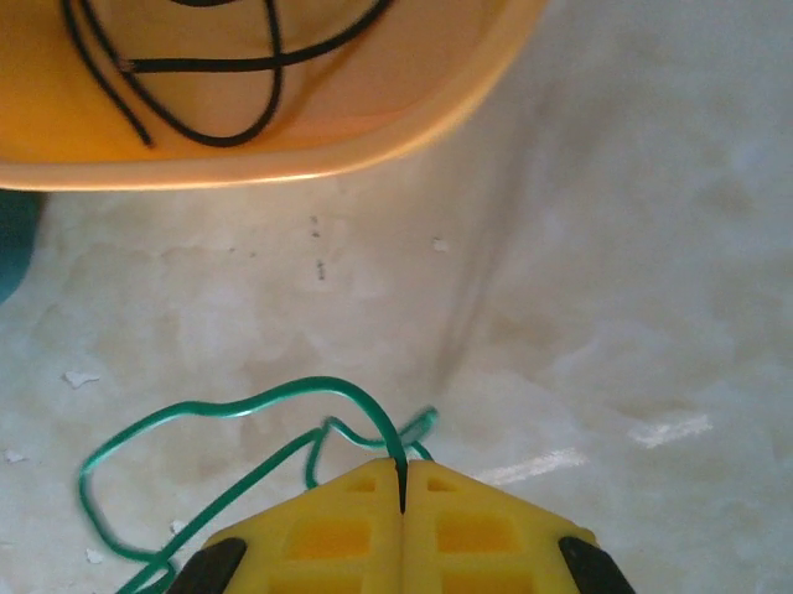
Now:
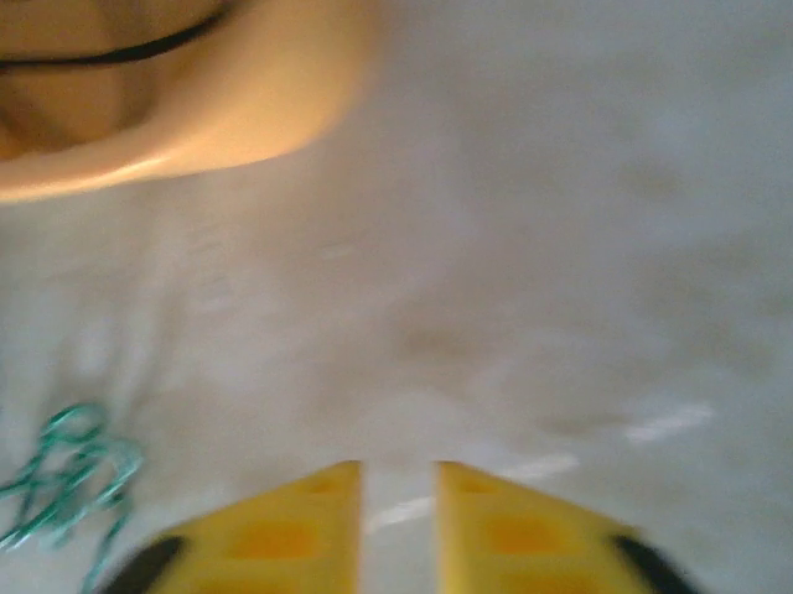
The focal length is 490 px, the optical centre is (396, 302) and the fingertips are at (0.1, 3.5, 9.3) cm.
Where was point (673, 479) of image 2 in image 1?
[727, 460]
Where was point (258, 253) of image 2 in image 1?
[367, 242]
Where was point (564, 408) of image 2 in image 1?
[634, 394]
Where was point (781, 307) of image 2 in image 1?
out of view
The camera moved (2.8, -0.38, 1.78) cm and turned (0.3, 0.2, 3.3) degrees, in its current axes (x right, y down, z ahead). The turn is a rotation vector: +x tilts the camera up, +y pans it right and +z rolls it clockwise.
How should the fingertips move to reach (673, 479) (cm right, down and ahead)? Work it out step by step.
Same point in image 1: (727, 460)
Lens distortion: small
Corrected for the turn = (727, 460) rotated by (-0.3, -0.2, -3.3) degrees = (734, 443)
Shift in x = 734 - 673 = 61 px
Pixels from centre = 734 - 396 = 338 px
Depth = (focal length * move right - pixels from centre * move ahead) / shift = (490 * 2.8 - 338 * 1.78) / 61 = (1372 - 601.64) / 61 = 770.36 / 61 = 12.6 cm
Right of the camera = (x - centre x) * depth / focal length = (673 - 396) * 12.6 / 490 = 7.1 cm
Down from the camera = (y - centre y) * depth / focal length = (479 - 302) * 12.6 / 490 = 4.6 cm
Offset = (right, down, depth) - fingertips = (7.1, 4.6, 12.6) - (0.1, 3.5, 9.3) = (7.0, 1.1, 3.3) cm
Between the fingers? no
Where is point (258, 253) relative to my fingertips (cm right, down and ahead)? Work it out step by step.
Same point in image 1: (367, 242)
Lens distortion: small
Corrected for the turn = (367, 242) rotated by (-0.3, -0.2, -3.3) degrees = (362, 246)
Shift in x = 362 - 258 = 104 px
Pixels from centre = 362 - 396 = -34 px
Depth = (focal length * move right - pixels from centre * move ahead) / shift = (490 * 2.8 - (-34) * 1.78) / 104 = (1372 - (-60.52)) / 104 = 1432.52 / 104 = 13.8 cm
Right of the camera = (x - centre x) * depth / focal length = (258 - 396) * 13.8 / 490 = -3.9 cm
Down from the camera = (y - centre y) * depth / focal length = (253 - 302) * 13.8 / 490 = -1.4 cm
Offset = (right, down, depth) - fingertips = (-3.9, -1.4, 13.8) - (0.1, 3.5, 9.3) = (-4.0, -4.9, 4.5) cm
Between the fingers? no
